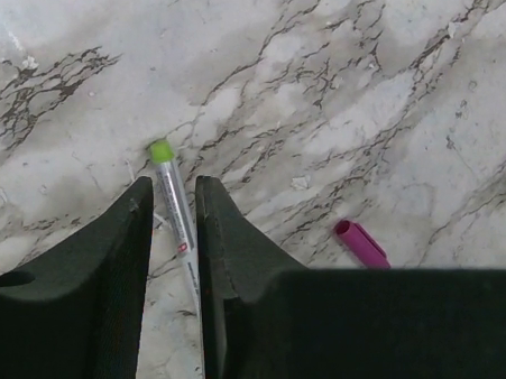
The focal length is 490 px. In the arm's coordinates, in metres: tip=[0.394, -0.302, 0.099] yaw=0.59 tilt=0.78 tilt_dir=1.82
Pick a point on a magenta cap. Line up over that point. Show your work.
Magenta cap: pixel (353, 237)
Going straight down, the gripper lands at: (125, 140)
Error right in the image ≈ 0.123 m
Error up in the image ≈ -0.059 m
Image right, in the arm's axes = (cos(yaw), sin(yaw)) = (cos(0.59), sin(0.59)) = (0.831, 0.556)
Image up, in the arm's axes = (-sin(yaw), cos(yaw)) = (-0.556, 0.831)
Move = error right × image right + error up × image up = 0.123 × (0.831, 0.556) + (-0.059) × (-0.556, 0.831) = (0.135, 0.019) m
Goal = tip + move = (0.394, -0.302) + (0.135, 0.019) = (0.529, -0.283) m
Distance to move = √(0.135² + 0.019²) = 0.136 m
Lined up already (within 0.02 m)? 0.136 ≥ 0.02, so no
